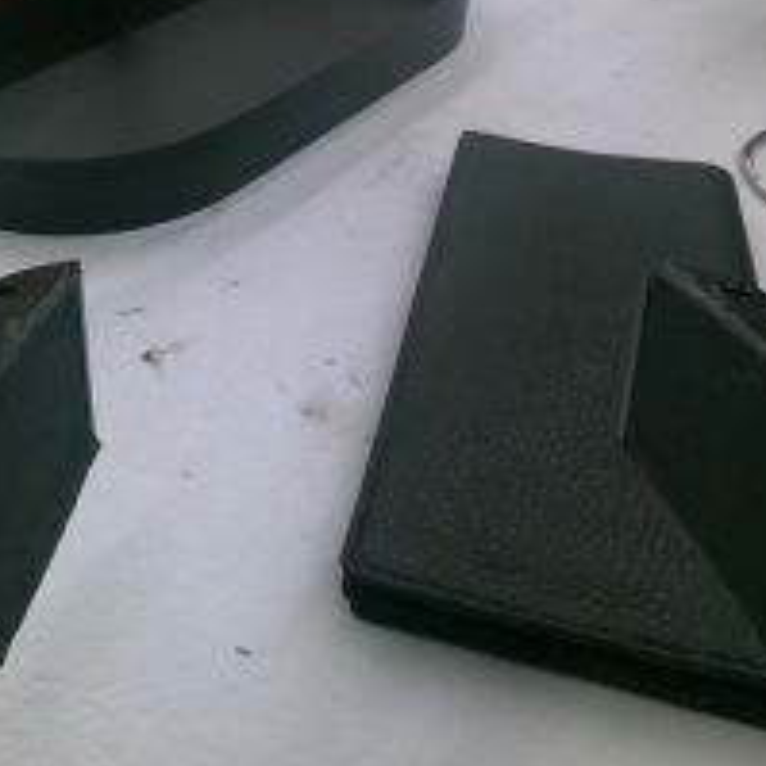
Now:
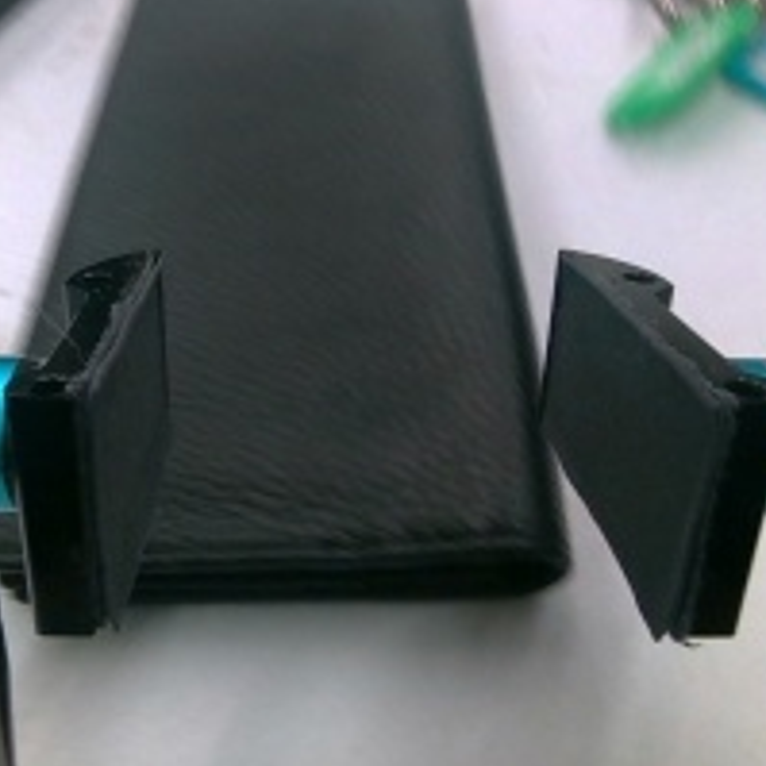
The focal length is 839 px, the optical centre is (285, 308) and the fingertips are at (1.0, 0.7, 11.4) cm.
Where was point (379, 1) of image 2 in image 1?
[673, 214]
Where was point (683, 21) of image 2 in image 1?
out of view
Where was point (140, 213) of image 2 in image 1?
[468, 336]
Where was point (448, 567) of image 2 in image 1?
[740, 686]
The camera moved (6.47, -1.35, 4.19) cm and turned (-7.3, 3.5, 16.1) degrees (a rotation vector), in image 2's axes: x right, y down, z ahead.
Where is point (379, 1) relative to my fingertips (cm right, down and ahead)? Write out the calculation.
In image 1: (673, 214)
Lens distortion: small
With the camera's turn undone = (673, 214) rotated by (7.3, -3.5, -16.1) degrees = (568, 10)
Parallax in x = 568 - 379 = 189 px
Pixels from centre = 568 - 285 = 283 px
Depth = (focal length × move right - pixels from centre × move ahead) / parallax = (839 × 6.47 - 283 × 4.19) / 189 = (5428.33 - 1185.77) / 189 = 4242.56 / 189 = 22.4 cm
Right of the camera = (x - centre x) × depth / focal length = (379 - 285) × 22.4 / 839 = 2.5 cm
Down from the camera = (y - centre y) × depth / focal length = (1 - 308) × 22.4 / 839 = -8.2 cm
Offset = (right, down, depth) - fingertips = (2.5, -8.2, 22.4) - (1.0, 0.7, 11.4) = (1.5, -8.9, 11.0) cm
Between the fingers? no
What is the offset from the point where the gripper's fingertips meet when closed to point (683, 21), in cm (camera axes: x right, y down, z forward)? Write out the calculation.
In image 1: out of view, so can't triangulate
Depth by eye ≈ 21.8 cm
Right of the camera = (x - centre x) × depth / focal length = (683 - 285) × 21.8 / 839 = 10.3 cm
Down from the camera = (y - centre y) × depth / focal length = (21 - 308) × 21.8 / 839 = -7.5 cm
Offset = (right, down, depth) - fingertips = (10.3, -7.5, 21.8) - (1.0, 0.7, 11.4) = (9.3, -8.2, 10.4) cm
Between the fingers? no
